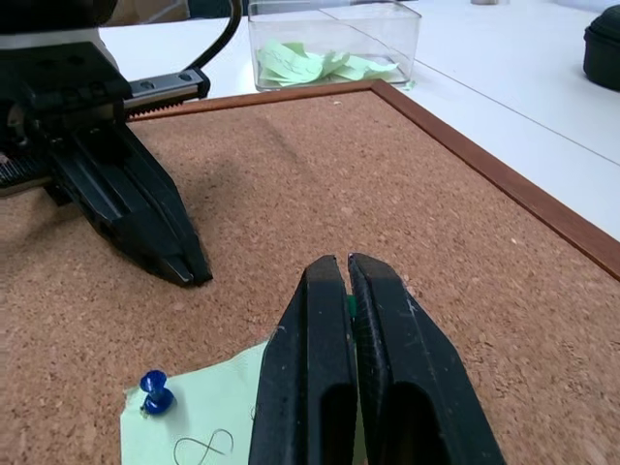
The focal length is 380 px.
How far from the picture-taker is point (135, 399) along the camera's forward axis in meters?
0.111

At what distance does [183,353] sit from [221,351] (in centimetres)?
1.2

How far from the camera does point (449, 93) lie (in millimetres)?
347

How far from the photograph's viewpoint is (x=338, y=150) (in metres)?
0.230

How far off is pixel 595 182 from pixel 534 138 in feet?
0.199

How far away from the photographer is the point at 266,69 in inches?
14.27

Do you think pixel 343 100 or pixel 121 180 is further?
pixel 343 100

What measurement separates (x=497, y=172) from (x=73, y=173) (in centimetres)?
20.4

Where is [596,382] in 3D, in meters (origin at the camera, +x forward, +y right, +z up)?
(0.116, 0.090, -0.046)

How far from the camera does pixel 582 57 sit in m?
0.427

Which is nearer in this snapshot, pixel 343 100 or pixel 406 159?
pixel 406 159

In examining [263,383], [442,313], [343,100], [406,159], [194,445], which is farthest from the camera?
[343,100]

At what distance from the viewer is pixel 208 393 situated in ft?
0.372

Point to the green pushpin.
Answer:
[351, 306]

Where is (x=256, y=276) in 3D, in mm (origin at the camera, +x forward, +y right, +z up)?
(150, -19, -17)

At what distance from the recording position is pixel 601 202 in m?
0.215

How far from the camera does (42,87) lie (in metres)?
0.132

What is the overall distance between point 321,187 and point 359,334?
131 mm
